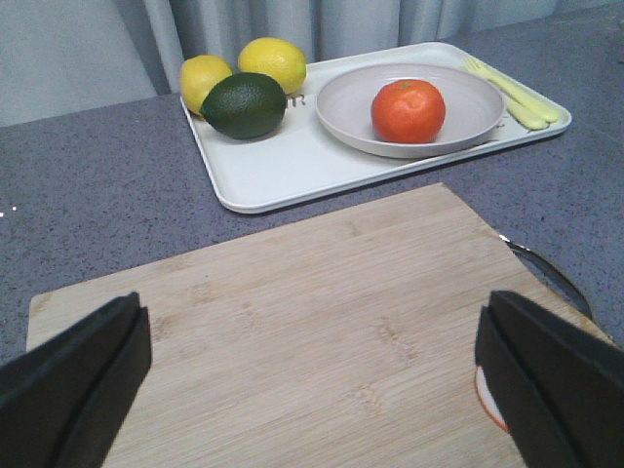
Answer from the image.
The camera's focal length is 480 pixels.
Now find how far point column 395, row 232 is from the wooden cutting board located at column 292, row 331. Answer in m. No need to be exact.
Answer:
Roughly 0.12 m.
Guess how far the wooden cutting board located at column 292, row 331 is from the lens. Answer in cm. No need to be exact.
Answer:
Roughly 30 cm.
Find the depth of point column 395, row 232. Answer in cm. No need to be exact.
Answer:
Roughly 37 cm.
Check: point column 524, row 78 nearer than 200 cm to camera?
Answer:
Yes.
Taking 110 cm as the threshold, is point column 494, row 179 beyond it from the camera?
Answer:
No.
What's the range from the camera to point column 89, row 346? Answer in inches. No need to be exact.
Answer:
Roughly 3 in.
